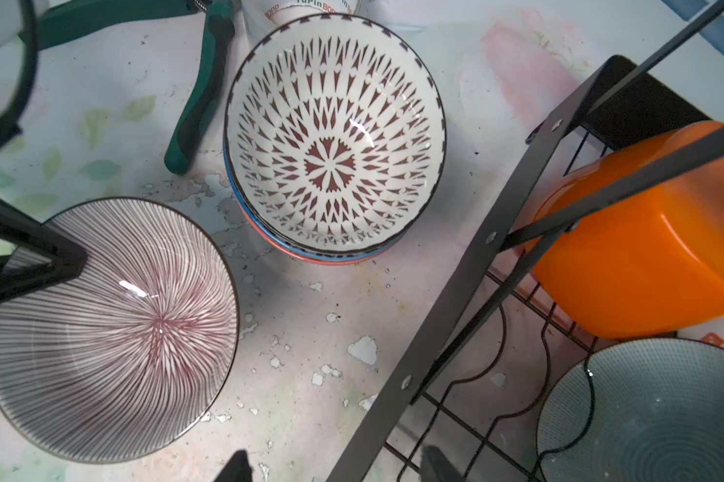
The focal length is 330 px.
Between saying the dish rack seen at (622, 108) is on the photo's right and saying it is on the photo's left, which is the mistake, the first or the second?
A) the first
B) the second
-> B
Suppose a toy car drives from the dish rack seen at (622, 108) straight to the photo's left side. Does it have to cross the middle of the photo?
A) no
B) yes
-> B
